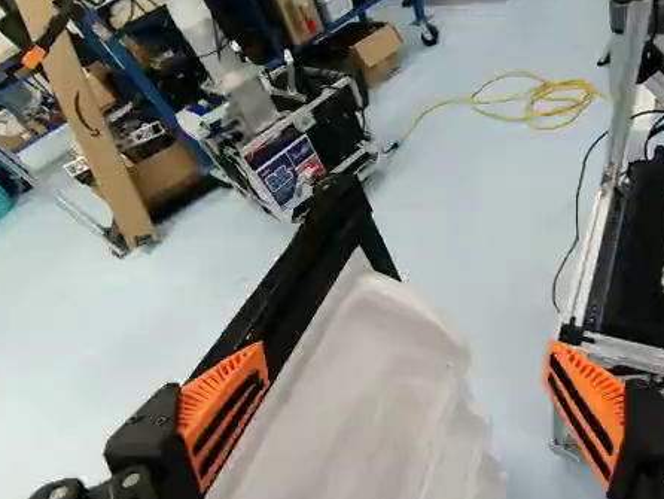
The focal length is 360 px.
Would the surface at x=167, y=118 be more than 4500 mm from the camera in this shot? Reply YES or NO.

NO.

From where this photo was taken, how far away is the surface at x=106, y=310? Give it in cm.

Approximately 187.7 cm.

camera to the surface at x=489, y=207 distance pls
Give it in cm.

Approximately 128.4 cm.

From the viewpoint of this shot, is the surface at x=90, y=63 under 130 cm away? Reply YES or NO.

NO.

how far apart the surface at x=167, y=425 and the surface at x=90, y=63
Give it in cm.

Approximately 276.6 cm.

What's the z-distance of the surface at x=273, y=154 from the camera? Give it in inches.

Approximately 55.4 in.

